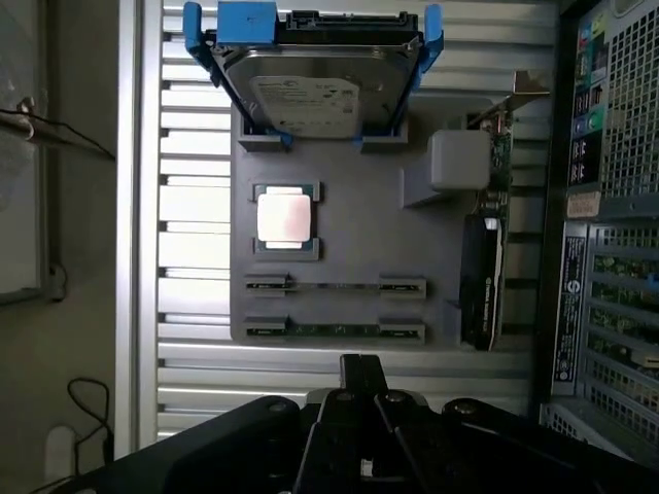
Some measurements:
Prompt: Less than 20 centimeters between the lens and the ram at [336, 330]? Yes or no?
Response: No.

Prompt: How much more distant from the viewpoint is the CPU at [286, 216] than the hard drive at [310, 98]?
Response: About 8 centimeters.

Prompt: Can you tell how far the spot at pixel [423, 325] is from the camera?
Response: About 32 centimeters.

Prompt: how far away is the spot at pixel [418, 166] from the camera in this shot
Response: About 26 centimeters.

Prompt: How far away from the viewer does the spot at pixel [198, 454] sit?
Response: About 8 centimeters.

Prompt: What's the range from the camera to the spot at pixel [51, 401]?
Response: About 124 centimeters.

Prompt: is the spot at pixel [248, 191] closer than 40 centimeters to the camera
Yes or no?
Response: Yes.

